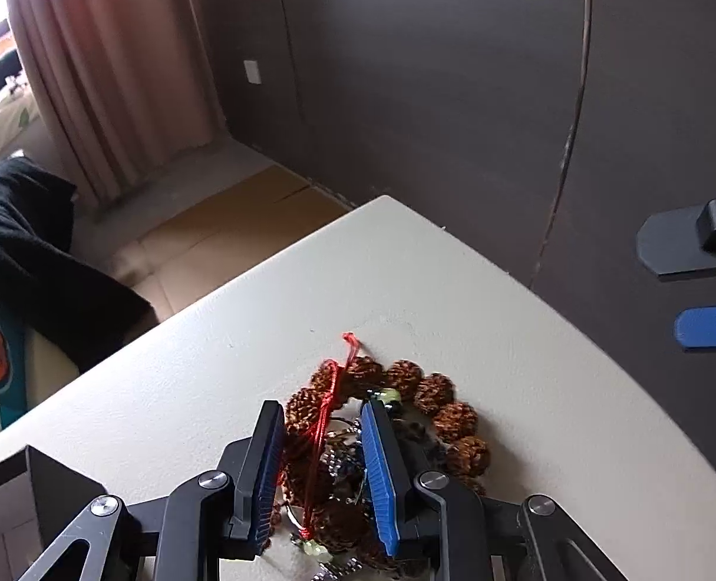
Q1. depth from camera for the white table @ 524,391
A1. Approximately 16.0 cm

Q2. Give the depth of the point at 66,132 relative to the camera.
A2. Approximately 89.6 cm

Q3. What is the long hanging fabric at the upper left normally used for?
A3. Covering a window or doorway

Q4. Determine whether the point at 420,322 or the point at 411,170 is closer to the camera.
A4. The point at 420,322

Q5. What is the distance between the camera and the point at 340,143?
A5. Approximately 87.5 cm

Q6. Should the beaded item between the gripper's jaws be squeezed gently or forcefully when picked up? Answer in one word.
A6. Gently

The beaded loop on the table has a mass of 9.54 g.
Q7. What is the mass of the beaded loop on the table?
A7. The beaded loop has a mass of 9.54 g.

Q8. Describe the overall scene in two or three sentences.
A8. A black gripper with blue pads reaches over a pale table toward a loop of rough brown beads with a red cord. Behind the table is a dark wall with a crack or cord running down it. A pinkish-brown curtain hangs at the upper left, with dark fabric below it.

